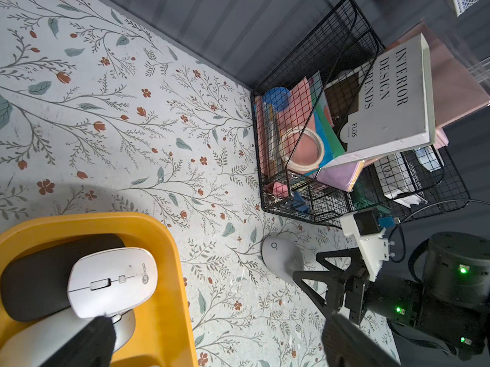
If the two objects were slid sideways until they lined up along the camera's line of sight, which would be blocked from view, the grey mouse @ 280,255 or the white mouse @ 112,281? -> The grey mouse
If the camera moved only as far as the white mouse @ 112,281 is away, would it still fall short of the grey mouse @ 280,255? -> Yes
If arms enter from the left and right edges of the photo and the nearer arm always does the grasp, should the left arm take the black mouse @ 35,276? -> Yes
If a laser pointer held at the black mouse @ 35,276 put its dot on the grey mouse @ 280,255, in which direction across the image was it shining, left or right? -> Right
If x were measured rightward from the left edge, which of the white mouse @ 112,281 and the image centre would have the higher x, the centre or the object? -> The centre
